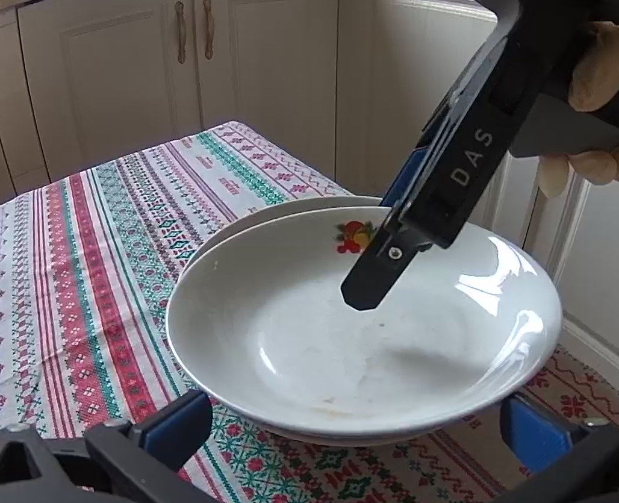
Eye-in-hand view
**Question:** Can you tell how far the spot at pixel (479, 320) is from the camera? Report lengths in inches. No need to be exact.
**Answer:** about 8 in

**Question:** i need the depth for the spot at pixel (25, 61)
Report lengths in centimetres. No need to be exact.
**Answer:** about 72 cm

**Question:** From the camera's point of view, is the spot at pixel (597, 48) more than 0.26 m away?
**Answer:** no

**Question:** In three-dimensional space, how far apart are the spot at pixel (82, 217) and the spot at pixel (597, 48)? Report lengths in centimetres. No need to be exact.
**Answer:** about 42 cm

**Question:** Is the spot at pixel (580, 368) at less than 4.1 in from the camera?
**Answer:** no

